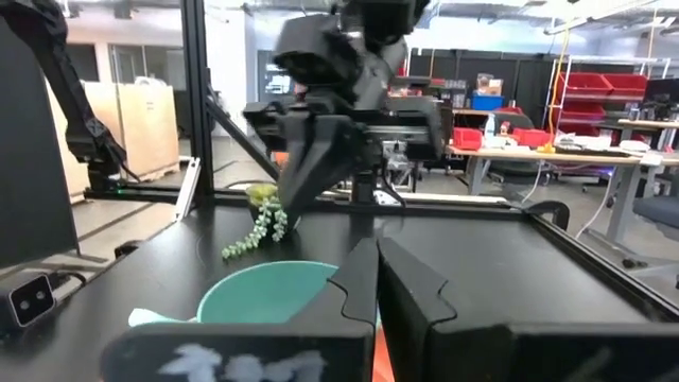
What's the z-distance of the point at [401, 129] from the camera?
It's 254 millimetres away.
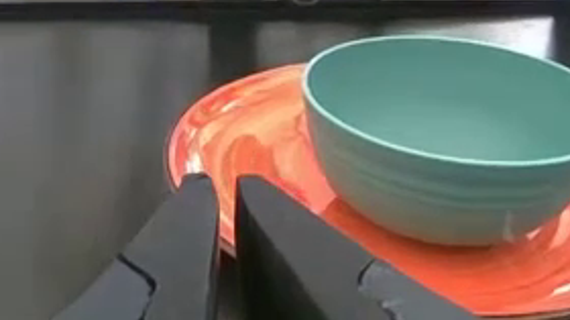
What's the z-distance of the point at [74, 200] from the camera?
It's 386 millimetres away.
